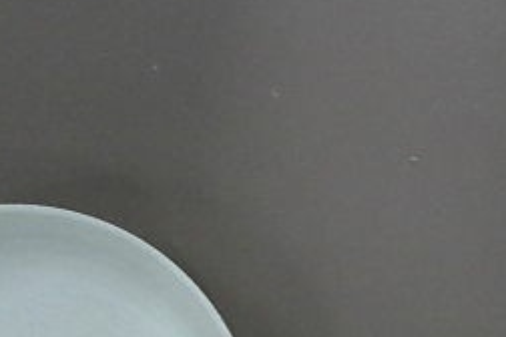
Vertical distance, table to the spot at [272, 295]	0.000 metres
